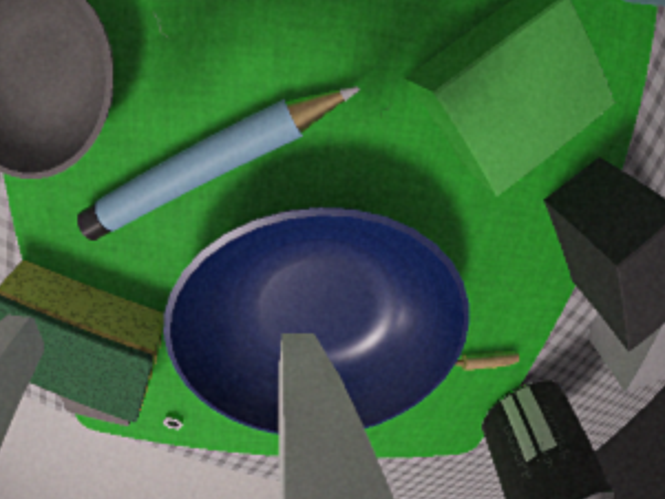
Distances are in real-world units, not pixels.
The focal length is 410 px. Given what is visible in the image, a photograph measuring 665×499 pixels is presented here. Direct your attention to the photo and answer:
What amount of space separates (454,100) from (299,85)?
6.6 centimetres

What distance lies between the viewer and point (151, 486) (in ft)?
5.526

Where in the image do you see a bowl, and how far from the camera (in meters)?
(325, 292), 0.213 meters

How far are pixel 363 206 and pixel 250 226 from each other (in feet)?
0.208

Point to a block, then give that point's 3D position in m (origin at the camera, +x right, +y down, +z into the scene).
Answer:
(515, 89), at (0.069, -0.057, 0.133)

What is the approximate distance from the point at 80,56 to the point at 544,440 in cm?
34.4

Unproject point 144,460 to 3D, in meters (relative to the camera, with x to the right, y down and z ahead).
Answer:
(-0.819, 0.972, 1.542)

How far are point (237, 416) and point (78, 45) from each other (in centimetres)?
20.7

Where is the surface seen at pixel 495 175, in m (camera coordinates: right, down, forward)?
(0.064, -0.028, 0.150)

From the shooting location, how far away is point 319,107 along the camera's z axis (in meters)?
0.155

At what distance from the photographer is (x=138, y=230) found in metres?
0.189

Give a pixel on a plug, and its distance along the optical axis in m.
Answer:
(489,361), 0.247 m

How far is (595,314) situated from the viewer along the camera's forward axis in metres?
0.255

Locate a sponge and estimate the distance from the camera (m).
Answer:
(85,338), 0.172 m

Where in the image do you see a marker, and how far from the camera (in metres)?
(208, 162), 0.158 metres

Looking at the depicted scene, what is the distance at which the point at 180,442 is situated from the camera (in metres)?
0.284

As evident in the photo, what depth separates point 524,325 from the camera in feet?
0.813

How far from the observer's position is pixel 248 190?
185 mm

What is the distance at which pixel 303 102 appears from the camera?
0.155m
